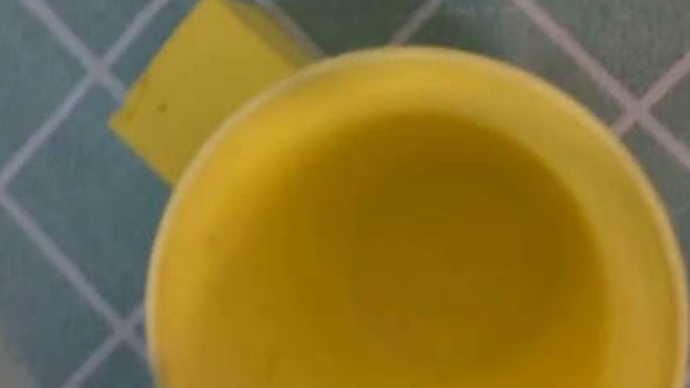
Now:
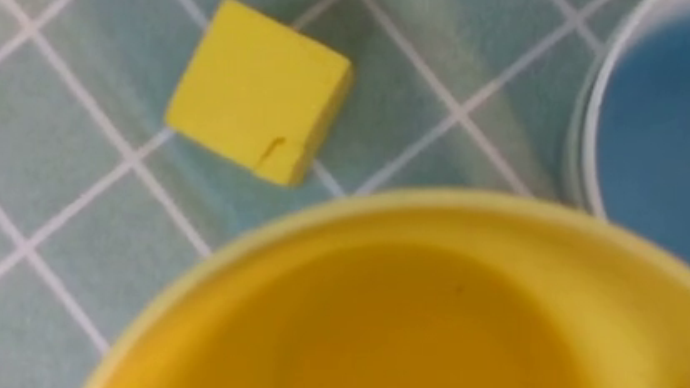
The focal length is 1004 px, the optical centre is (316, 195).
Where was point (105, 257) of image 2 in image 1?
out of view
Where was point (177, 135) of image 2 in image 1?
out of view
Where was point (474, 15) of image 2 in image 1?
[20, 331]
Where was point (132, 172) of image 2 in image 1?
out of view
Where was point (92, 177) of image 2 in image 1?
out of view
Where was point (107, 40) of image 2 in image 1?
out of view
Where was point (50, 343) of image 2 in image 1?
out of view
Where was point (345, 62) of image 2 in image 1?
out of view
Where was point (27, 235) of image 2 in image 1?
out of view
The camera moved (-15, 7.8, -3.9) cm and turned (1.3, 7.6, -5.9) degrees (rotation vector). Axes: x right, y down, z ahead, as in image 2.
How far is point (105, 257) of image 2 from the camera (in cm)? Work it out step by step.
In image 1: out of view, so can't triangulate
Depth ≈ 28.3 cm
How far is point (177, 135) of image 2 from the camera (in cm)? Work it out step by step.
In image 1: out of view, so can't triangulate
Depth ≈ 28.1 cm
